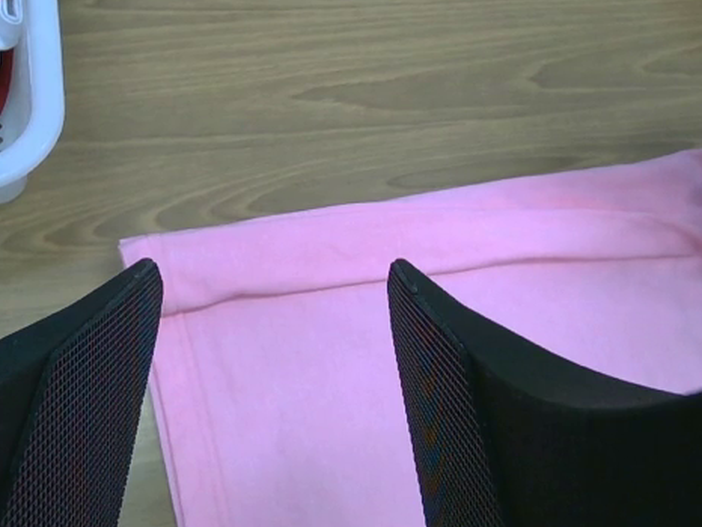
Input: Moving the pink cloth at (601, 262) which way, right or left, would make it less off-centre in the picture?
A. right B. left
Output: B. left
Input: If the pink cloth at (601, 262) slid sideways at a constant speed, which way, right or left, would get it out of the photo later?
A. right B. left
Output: B. left
